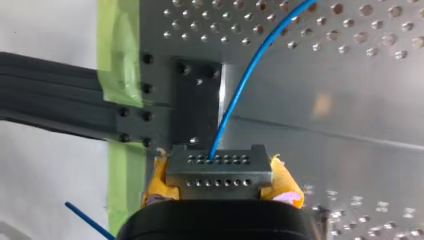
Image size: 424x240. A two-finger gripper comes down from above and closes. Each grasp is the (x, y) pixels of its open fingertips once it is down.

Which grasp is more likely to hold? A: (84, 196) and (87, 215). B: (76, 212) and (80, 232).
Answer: A

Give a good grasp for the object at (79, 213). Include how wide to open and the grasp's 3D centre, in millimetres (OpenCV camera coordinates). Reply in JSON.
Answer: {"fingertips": [[84, 195], [88, 216]], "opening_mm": 28, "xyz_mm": [-156, 96, 374]}

